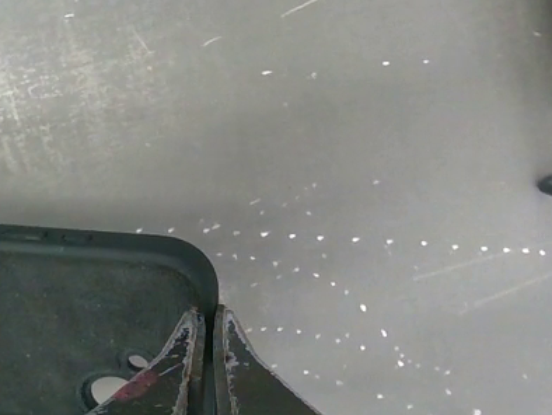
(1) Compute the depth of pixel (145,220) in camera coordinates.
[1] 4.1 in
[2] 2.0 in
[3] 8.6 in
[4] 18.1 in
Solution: [3]
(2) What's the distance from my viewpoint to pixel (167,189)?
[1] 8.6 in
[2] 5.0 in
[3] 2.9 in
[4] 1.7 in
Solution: [1]
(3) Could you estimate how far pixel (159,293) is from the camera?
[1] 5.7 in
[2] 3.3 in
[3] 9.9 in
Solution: [1]
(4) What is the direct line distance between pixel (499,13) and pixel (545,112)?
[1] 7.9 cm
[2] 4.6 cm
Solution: [2]
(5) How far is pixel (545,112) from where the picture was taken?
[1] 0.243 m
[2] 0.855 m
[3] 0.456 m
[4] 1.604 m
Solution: [1]
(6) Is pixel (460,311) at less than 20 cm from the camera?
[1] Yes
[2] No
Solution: [2]
